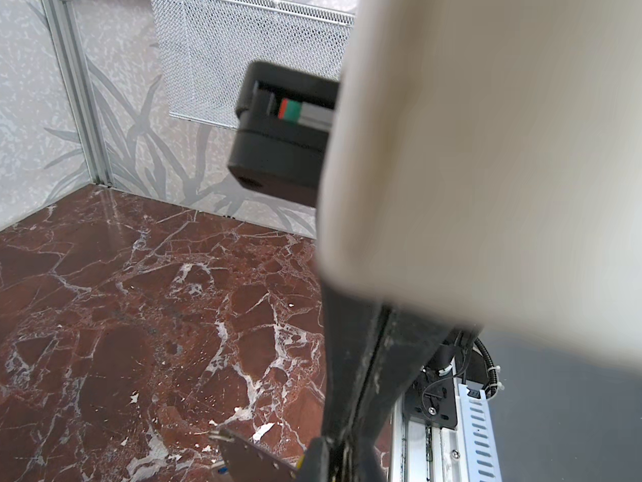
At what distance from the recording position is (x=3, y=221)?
65.6cm

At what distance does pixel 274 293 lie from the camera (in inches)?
23.05

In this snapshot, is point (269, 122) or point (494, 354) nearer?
point (269, 122)

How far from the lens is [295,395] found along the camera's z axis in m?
0.436

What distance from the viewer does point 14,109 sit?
0.665m

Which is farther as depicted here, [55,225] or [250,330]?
[55,225]

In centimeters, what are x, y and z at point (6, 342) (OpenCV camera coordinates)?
(-40.1, 12.3, 45.6)

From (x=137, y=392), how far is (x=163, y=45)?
0.542 m

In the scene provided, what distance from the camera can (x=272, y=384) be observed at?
44.6 cm

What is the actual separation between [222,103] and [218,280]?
1.063 feet

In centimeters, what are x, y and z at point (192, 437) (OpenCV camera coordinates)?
(-14.4, 20.7, 38.3)

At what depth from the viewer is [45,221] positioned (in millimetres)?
670

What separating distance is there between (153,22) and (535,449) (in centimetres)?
90.0

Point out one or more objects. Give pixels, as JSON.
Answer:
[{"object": "keyring", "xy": [256, 464]}]

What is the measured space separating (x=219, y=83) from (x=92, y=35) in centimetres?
27.5

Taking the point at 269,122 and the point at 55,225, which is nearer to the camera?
the point at 269,122

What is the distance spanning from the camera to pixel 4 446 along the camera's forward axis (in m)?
0.359

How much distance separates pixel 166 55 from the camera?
2.136 ft
